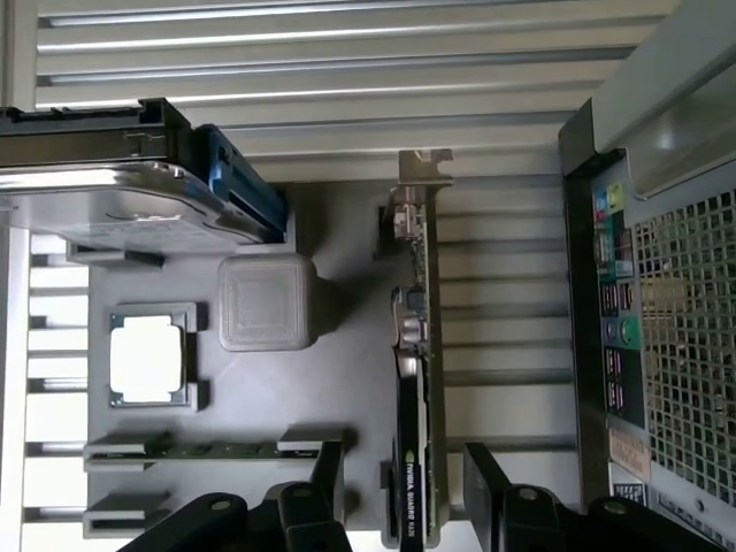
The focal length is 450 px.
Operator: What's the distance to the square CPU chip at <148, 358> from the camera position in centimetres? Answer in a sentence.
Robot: The depth is 26.1 cm.
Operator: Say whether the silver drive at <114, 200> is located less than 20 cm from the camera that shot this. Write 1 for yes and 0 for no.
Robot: 1
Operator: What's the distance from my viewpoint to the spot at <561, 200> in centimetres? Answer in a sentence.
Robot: The depth is 27.5 cm.
